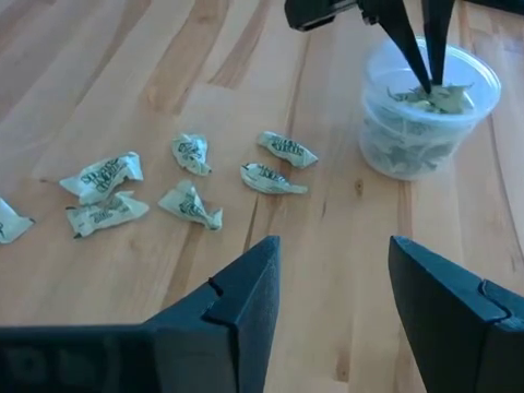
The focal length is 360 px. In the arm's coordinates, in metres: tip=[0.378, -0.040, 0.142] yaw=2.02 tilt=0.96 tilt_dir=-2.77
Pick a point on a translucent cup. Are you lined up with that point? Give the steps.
Translucent cup: pixel (429, 109)
Going straight down, the gripper lands at: (298, 350)
Error right in the picture ≈ 0.083 m
Error up in the picture ≈ 0.150 m
Picture right, in the arm's axes = (cos(yaw), sin(yaw)) = (cos(2.02), sin(2.02)) = (-0.434, 0.901)
Picture up, in the arm's axes = (-sin(yaw), cos(yaw)) = (-0.901, -0.434)
Move = error right * picture right + error up * picture up = 0.083 * (-0.434, 0.901) + 0.150 * (-0.901, -0.434) = (-0.171, 0.010) m
Goal = tip + move = (0.378, -0.040) + (-0.171, 0.010) = (0.207, -0.030) m
Length of the move = sqrt((-0.171)^2 + 0.010^2) = 0.171 m
Lined up (within 0.02 m)? 0.171 >= 0.02, so no
